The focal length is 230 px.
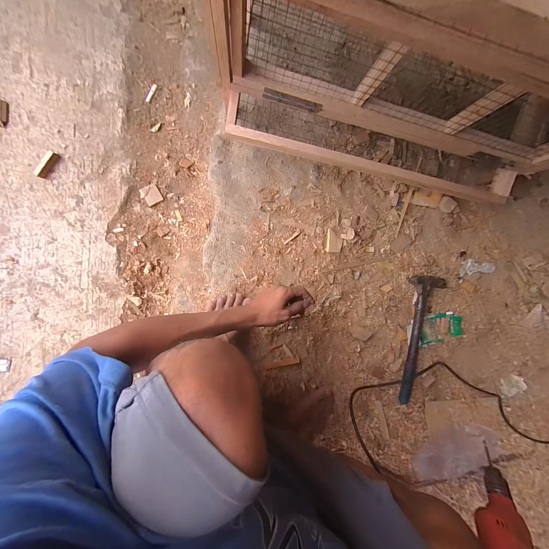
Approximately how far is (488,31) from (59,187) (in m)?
0.707

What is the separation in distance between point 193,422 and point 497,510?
0.678 m

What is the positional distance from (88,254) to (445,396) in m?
0.979

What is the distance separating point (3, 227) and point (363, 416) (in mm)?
972

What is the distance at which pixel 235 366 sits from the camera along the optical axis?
0.605 ft

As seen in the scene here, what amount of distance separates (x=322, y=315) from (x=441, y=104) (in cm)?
59.3

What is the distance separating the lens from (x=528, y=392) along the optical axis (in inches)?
26.00

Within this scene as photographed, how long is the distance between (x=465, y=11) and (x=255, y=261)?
451 millimetres

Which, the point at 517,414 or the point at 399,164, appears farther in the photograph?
the point at 517,414

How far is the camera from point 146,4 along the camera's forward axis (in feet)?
1.610

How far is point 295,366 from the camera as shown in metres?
0.594

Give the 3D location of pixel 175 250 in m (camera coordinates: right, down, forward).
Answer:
(-0.233, -0.058, 0.542)

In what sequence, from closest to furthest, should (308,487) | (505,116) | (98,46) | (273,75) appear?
(308,487) < (273,75) < (98,46) < (505,116)

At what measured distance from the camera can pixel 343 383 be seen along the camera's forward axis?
2.030 feet

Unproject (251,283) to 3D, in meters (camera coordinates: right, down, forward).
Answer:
(-0.055, 0.022, 0.548)

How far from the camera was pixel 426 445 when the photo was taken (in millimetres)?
622

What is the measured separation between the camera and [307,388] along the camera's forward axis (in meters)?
0.589

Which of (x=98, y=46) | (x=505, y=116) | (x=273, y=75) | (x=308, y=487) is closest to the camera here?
(x=308, y=487)

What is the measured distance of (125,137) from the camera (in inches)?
19.78

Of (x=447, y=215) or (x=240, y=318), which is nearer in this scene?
(x=240, y=318)

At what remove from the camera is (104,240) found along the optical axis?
0.514m

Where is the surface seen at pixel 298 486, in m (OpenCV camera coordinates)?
(0.032, 0.284, 0.309)

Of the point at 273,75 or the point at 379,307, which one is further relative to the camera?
the point at 379,307
